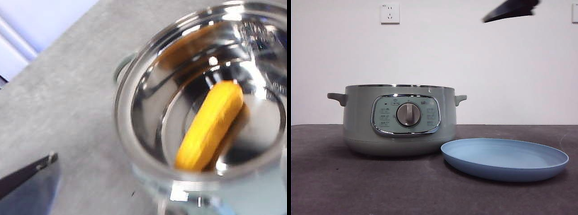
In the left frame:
Prompt: How far does the corn seen at 210,126 sit to either side of the jaws? Reply in plain English.
Response: Looks like 1.7 inches to the right.

Prompt: How far forward must the end effector still travel before its fingertips draw even with the corn seen at 210,126? Reply in plain English.
Response: 8.5 inches from the fingertips.

